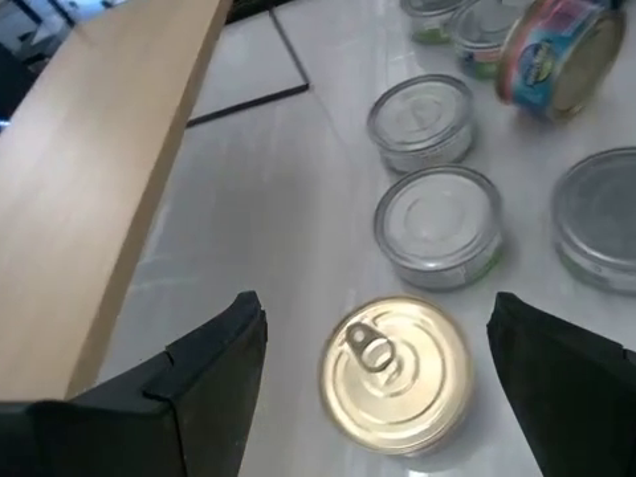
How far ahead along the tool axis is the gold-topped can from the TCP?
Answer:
Approximately 9.0 cm.
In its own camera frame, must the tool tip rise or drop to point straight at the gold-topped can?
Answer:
Down.
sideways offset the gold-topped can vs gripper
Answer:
Right: 2.1 cm.
